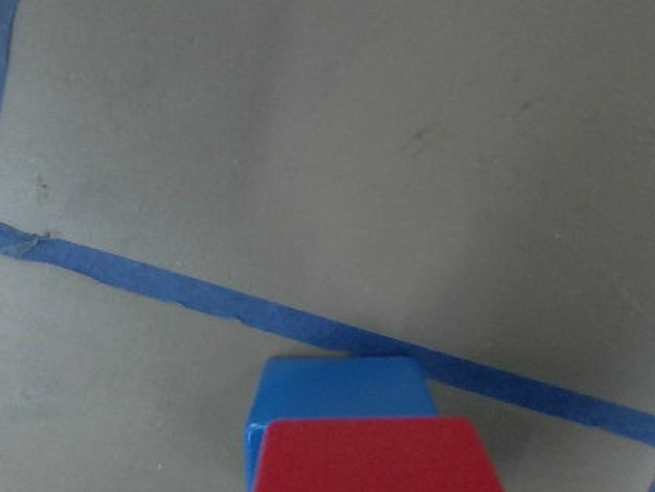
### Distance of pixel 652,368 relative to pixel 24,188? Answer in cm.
~19.9 cm.

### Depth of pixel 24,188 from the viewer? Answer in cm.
~20.5 cm.

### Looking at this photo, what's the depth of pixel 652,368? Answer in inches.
~8.4 in.

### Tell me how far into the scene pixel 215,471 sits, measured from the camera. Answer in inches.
~8.7 in.

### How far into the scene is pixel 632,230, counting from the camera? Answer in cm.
~20.6 cm.

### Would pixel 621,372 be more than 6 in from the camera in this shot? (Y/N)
Y.

